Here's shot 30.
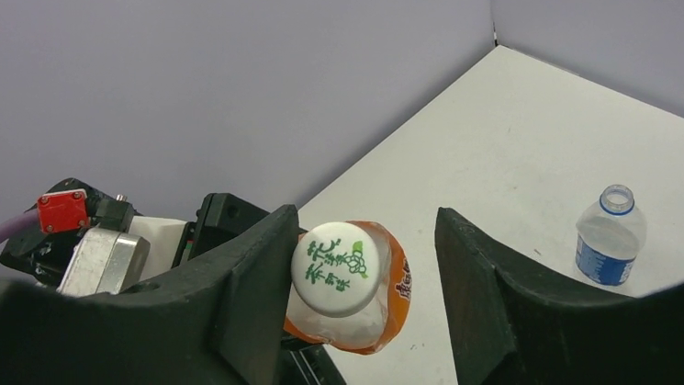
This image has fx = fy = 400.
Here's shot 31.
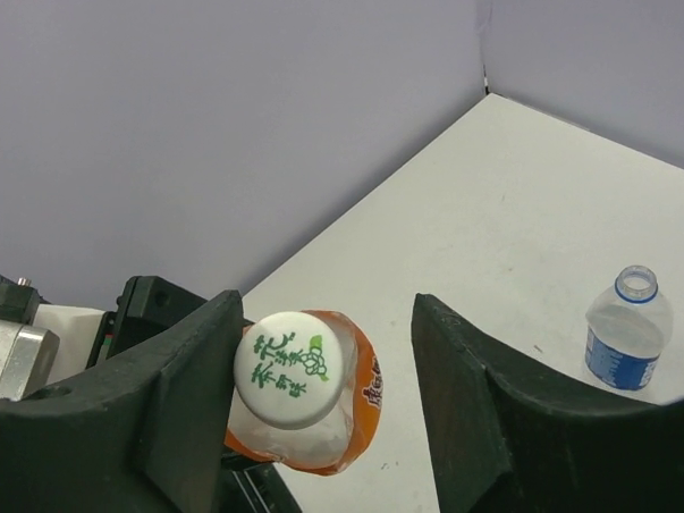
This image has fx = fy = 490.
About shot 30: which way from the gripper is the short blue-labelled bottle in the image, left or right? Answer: right
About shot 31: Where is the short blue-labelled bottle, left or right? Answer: right
